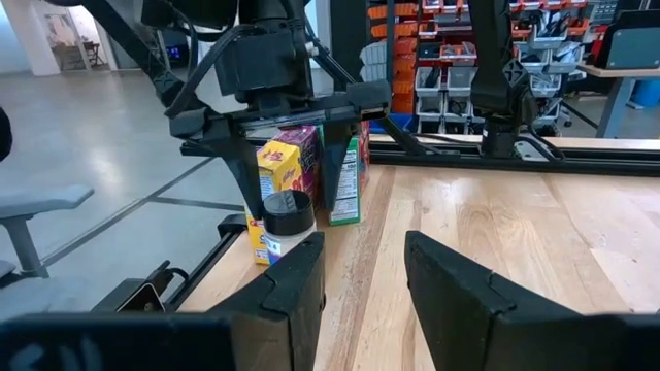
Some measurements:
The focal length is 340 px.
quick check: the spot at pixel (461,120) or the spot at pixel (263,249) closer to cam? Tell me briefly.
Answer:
The nearer one is the spot at pixel (263,249).
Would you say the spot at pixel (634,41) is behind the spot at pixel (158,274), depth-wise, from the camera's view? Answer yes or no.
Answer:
Yes
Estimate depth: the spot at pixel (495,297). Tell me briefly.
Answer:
Approximately 2.5in.
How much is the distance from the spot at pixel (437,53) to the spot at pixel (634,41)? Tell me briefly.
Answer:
Roughly 37.1in in a straight line.
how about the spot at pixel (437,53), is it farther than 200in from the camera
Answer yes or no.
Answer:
No
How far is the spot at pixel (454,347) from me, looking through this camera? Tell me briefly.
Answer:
I'd estimate 2.8in.
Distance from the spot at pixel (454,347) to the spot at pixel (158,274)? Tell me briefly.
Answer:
About 12.7in.
